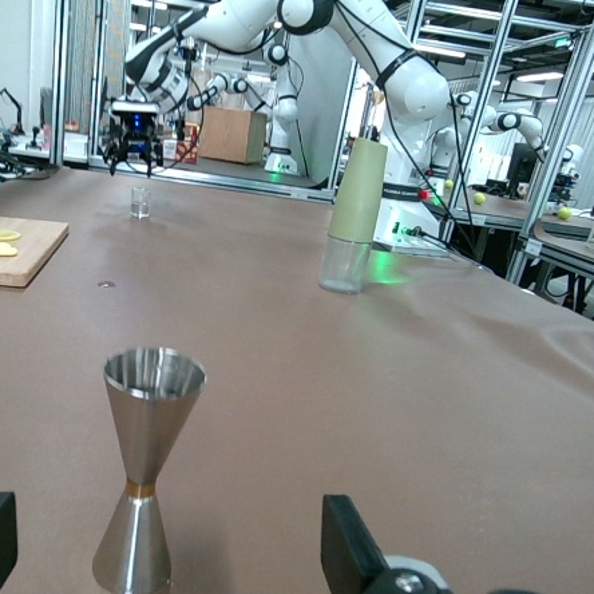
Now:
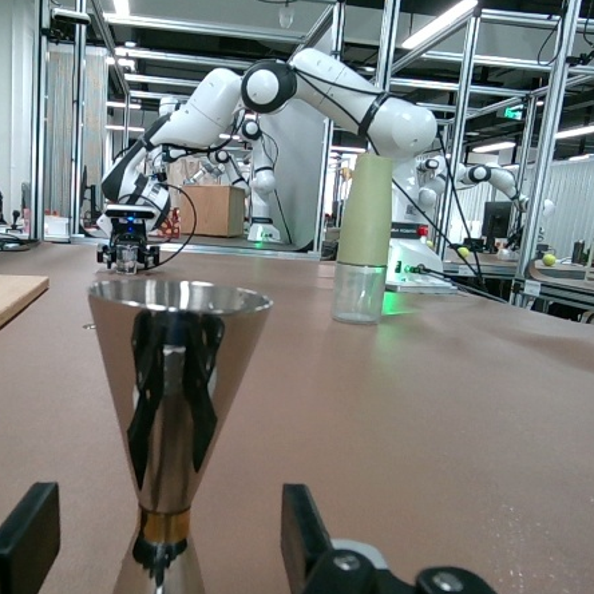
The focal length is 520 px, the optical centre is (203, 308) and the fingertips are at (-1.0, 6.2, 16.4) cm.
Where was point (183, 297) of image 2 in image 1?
[157, 373]
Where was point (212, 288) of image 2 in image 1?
[176, 358]
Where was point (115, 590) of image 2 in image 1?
[112, 518]
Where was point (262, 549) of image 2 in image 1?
[219, 499]
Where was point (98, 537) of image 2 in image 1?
[104, 477]
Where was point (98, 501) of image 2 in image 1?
[105, 451]
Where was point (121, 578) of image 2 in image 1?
[116, 510]
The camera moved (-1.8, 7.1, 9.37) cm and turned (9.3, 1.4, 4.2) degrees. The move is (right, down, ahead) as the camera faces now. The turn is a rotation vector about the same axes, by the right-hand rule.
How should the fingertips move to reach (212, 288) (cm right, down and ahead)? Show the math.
Match in image 1: (176, 358)
Lens distortion: small
Corrected for the turn = (176, 358) rotated by (-9.3, -1.4, -4.2) degrees = (169, 448)
Disparity in y = 448 - 288 = 160 px
Pixels from centre = 448 - 308 = 140 px
Depth = (focal length * move down - pixels from centre * move ahead) / disparity = (520 * 7.1 - 140 * 9.37) / 160 = (3692 - 1311.8) / 160 = 2380.2 / 160 = 14.9 cm
Right of the camera = (x - centre x) * depth / focal length = (212 - 203) * 14.9 / 520 = 0.3 cm
Down from the camera = (y - centre y) * depth / focal length = (288 - 308) * 14.9 / 520 = -0.6 cm
From the fingertips = (right, down, depth) - fingertips = (0.3, -0.6, 14.9) - (-1.0, 6.2, 16.4) = (1.3, -6.8, -1.5) cm
Between the fingers? no
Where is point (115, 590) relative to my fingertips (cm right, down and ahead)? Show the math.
Match in image 1: (112, 518)
Lens distortion: small
Corrected for the turn = (112, 518) rotated by (-9.3, -1.4, -4.2) degrees = (111, 633)
Disparity in y = 633 - 590 = 43 px
Pixels from centre = 633 - 308 = 325 px
Depth = (focal length * move down - pixels from centre * move ahead) / disparity = (520 * 7.1 - 325 * 9.37) / 43 = (3692 - 3045.25) / 43 = 646.75 / 43 = 15.0 cm
Right of the camera = (x - centre x) * depth / focal length = (115 - 203) * 15.0 / 520 = -2.5 cm
Down from the camera = (y - centre y) * depth / focal length = (590 - 308) * 15.0 / 520 = 8.1 cm
From the fingertips = (right, down, depth) - fingertips = (-2.5, 8.1, 15.0) - (-1.0, 6.2, 16.4) = (-1.5, 1.9, -1.4) cm
Between the fingers? maybe
